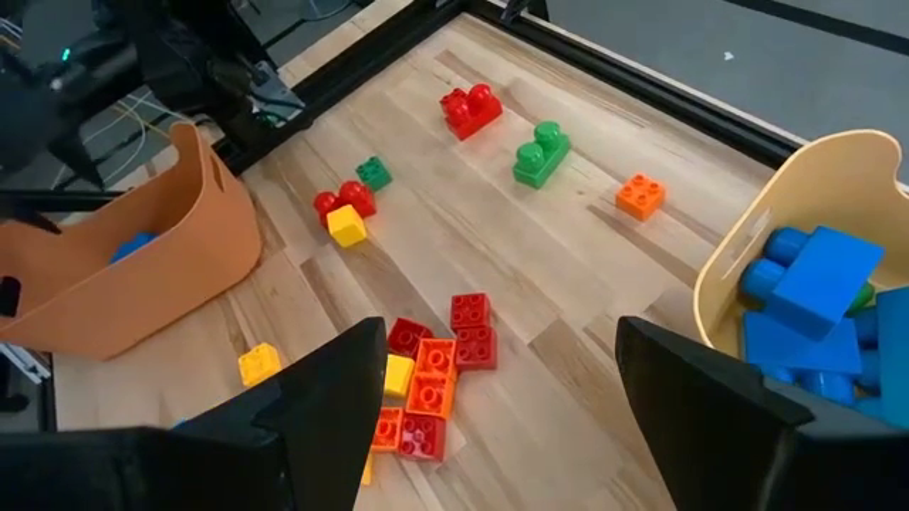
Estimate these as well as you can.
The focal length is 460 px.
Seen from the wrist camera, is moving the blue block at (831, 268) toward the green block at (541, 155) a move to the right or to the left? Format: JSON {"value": "left"}
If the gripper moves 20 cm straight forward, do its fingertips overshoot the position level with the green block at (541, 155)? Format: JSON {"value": false}
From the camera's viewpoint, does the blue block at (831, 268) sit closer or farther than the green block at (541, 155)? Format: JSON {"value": "closer"}
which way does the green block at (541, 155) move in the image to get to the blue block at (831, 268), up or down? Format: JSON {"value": "down"}
